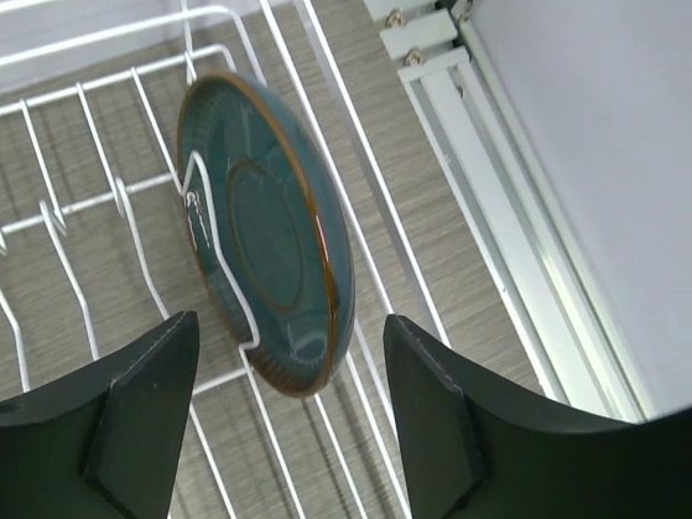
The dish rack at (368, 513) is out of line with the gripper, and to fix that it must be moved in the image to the left.
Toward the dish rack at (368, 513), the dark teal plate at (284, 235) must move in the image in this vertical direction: down.
